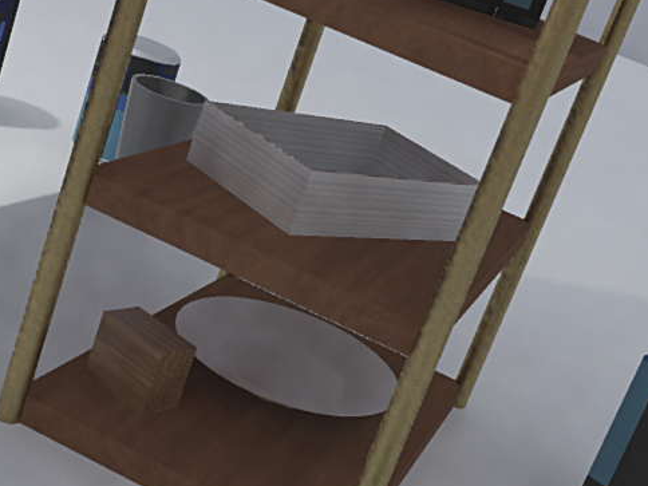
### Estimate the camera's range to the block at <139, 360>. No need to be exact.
The distance between the lens and the block at <139, 360> is 67 centimeters.

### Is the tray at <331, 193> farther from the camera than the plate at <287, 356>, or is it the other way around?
As for the tray at <331, 193> and the plate at <287, 356>, the farther away is the plate.

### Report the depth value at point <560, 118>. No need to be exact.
From where the picture was taken, point <560, 118> is about 233 centimeters away.

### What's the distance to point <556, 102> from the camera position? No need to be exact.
From where the picture was taken, point <556, 102> is about 251 centimeters away.

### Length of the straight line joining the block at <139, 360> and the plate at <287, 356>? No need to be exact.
As the crow flies, the block at <139, 360> to the plate at <287, 356> is 15 centimeters.

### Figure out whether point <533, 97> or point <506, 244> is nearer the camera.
Of point <506, 244> and point <533, 97>, nearest the camera position is point <533, 97>.

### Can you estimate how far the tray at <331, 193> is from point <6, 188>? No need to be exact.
As the crow flies, point <6, 188> to the tray at <331, 193> is 42 centimeters.

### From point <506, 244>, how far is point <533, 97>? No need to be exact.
The distance of point <506, 244> from point <533, 97> is about 24 centimeters.

